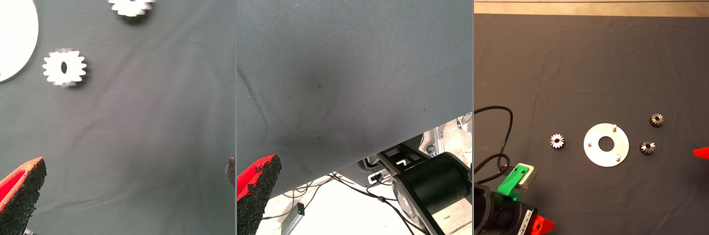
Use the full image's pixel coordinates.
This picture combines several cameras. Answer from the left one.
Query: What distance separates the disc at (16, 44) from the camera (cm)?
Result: 22.9
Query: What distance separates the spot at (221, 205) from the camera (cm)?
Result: 22.5
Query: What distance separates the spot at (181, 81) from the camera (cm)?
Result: 21.7
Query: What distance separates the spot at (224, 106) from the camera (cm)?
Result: 21.5
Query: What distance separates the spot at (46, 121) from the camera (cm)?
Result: 24.0
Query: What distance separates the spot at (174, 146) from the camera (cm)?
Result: 22.6
